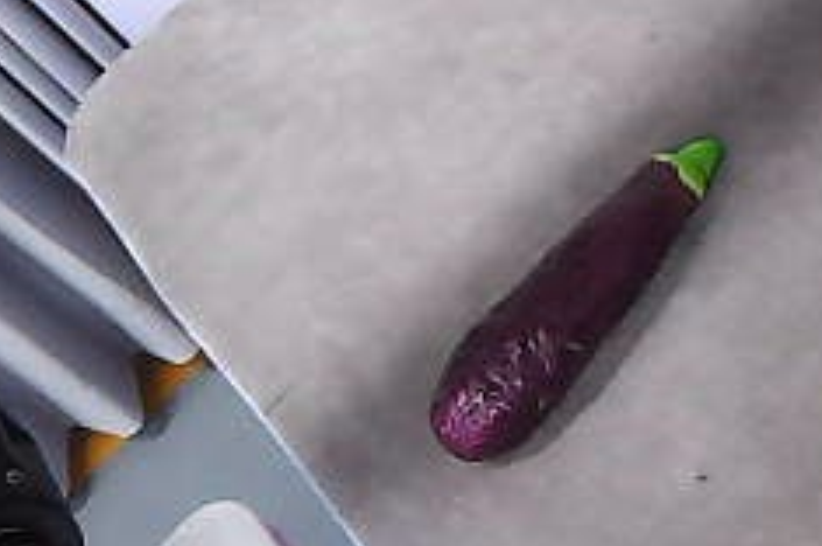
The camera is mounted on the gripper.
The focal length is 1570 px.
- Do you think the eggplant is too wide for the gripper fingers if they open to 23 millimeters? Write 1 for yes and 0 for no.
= 1
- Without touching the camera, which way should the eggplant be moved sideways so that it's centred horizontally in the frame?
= left
